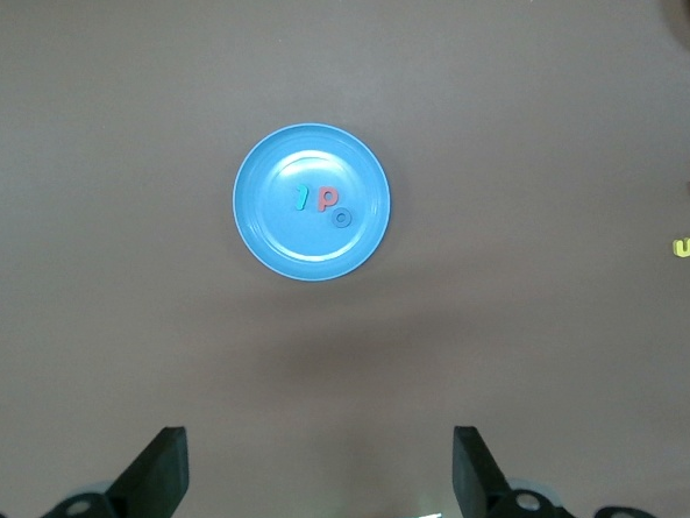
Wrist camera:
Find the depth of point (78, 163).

I'd estimate 23.0 inches.

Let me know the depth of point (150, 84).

About 22.3 inches.

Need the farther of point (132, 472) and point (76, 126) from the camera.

Point (76, 126) is the more distant one.

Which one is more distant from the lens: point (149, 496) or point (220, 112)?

My answer is point (220, 112).

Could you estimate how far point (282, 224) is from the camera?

23.3 inches or so.

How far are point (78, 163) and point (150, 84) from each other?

The distance is about 5.5 inches.

